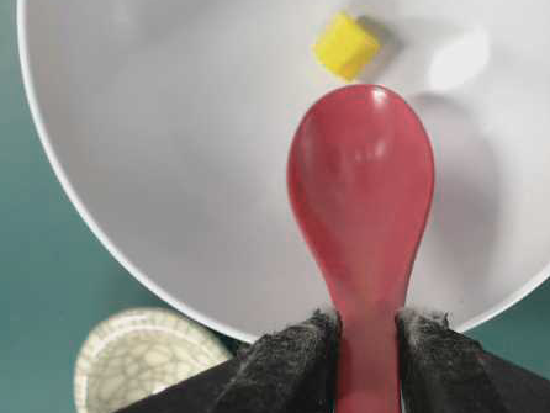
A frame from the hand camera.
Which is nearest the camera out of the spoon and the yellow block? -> spoon
